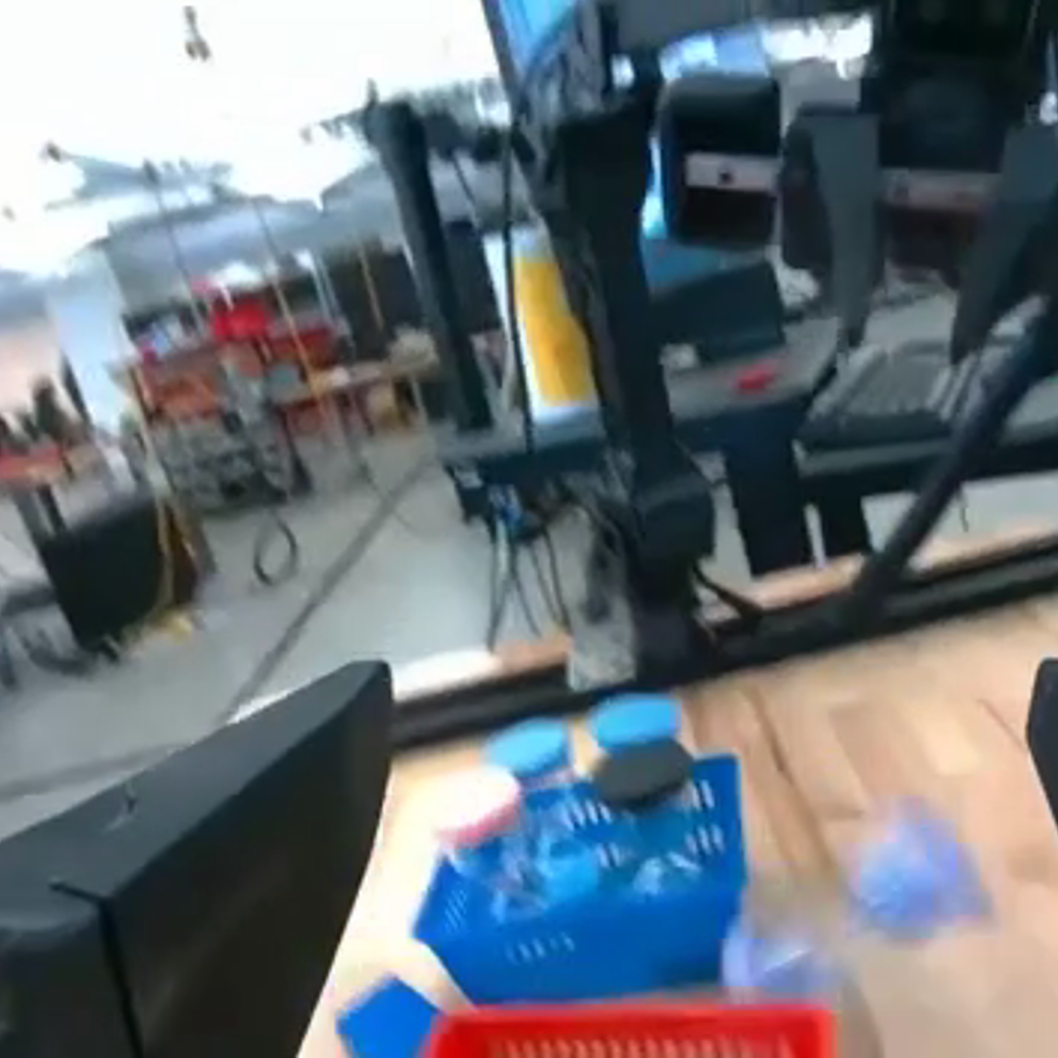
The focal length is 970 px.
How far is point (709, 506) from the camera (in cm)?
69.4
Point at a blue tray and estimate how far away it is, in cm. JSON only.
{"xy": [626, 942], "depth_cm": 42.5}
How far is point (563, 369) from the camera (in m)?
1.110
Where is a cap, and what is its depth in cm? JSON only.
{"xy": [479, 793], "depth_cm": 44.3}
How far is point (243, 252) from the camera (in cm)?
504.1
